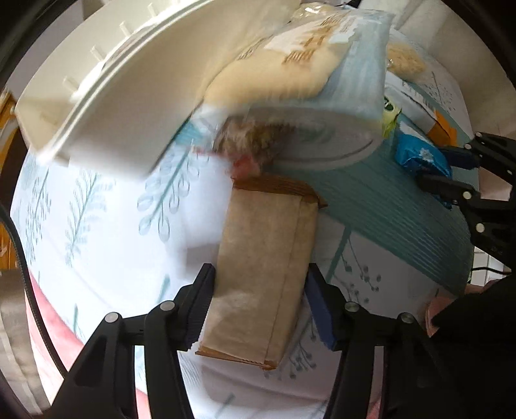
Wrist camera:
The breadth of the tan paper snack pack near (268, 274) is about 2.0 inches.
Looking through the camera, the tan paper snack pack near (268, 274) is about 4.2 inches away.
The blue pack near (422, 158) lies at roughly 4.2 inches from the camera.
